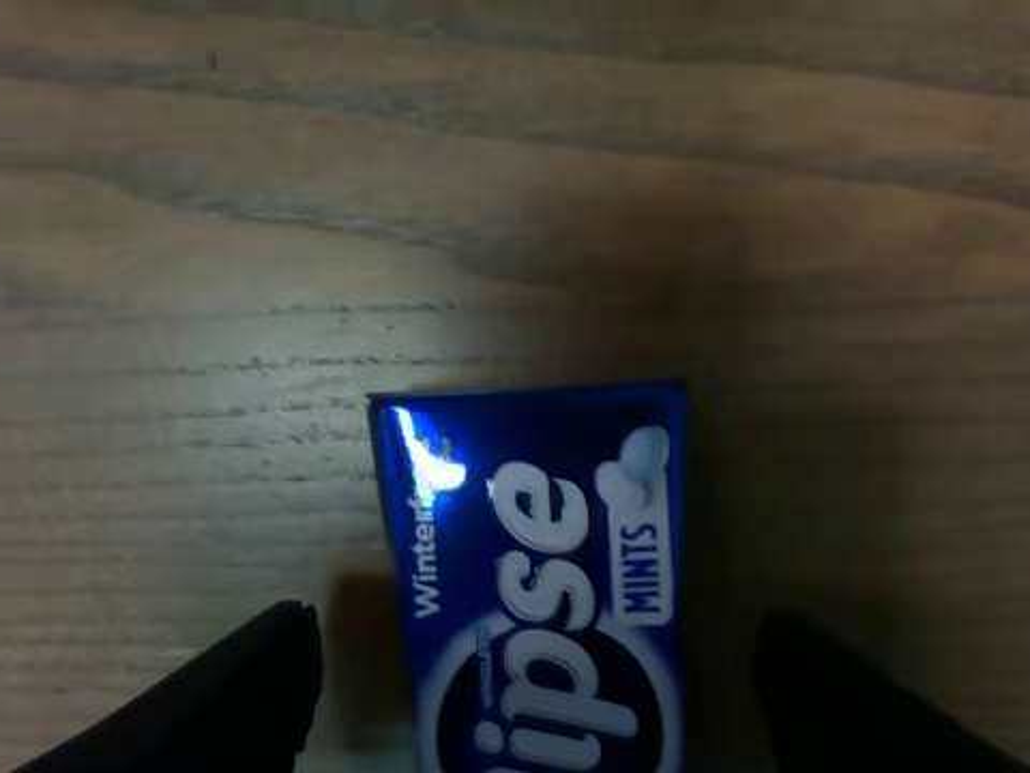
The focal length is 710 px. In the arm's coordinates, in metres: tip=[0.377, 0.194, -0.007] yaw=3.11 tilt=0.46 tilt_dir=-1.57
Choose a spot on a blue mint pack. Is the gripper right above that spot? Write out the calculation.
Blue mint pack: at (533, 540)
Where the gripper would land: (547, 609)
Error right in the picture ≈ -0.002 m
Error up in the picture ≈ 0.014 m
Picture right, in the arm's axes = (cos(yaw), sin(yaw)) = (cos(3.11), sin(3.11)) = (-1.000, 0.032)
Picture up, in the arm's axes = (-sin(yaw), cos(yaw)) = (-0.032, -1.000)
Move = error right × picture right + error up × picture up = -0.002 × (-1.000, 0.032) + 0.014 × (-0.032, -1.000) = (0.002, -0.014) m
Target = tip + move = (0.377, 0.194) + (0.002, -0.014) = (0.379, 0.180) m
Length of the move = √(0.002² + (-0.014)²) = 0.014 m
Lined up (within 0.02 m)? 0.014 < 0.02, so yes
